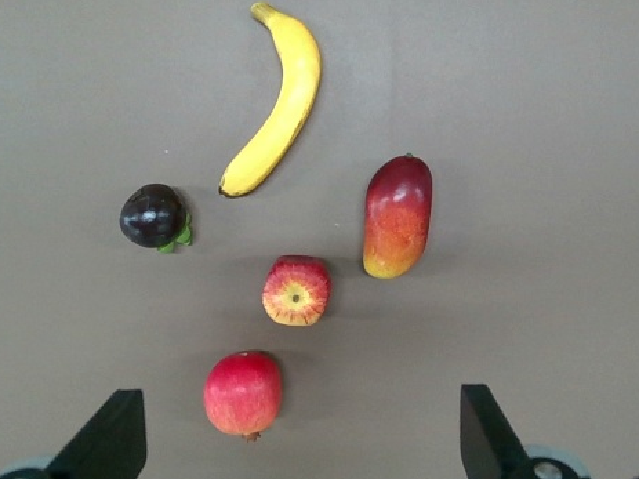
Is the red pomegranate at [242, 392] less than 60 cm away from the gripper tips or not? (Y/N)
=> Y
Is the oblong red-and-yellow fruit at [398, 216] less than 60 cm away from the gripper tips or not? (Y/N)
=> Y
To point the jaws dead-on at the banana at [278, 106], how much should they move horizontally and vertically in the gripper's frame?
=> 4.9 cm left, 11.7 cm up
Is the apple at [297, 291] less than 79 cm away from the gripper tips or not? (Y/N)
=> Y
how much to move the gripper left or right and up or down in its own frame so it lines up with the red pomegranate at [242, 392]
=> 8.3 cm left, 15.3 cm down
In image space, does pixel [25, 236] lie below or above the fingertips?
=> above
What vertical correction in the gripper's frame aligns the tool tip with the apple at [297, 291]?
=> 5.5 cm down
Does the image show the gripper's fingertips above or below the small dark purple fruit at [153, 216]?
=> below
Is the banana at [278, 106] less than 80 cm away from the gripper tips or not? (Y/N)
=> Y
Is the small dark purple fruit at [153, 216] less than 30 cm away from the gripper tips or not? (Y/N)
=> N
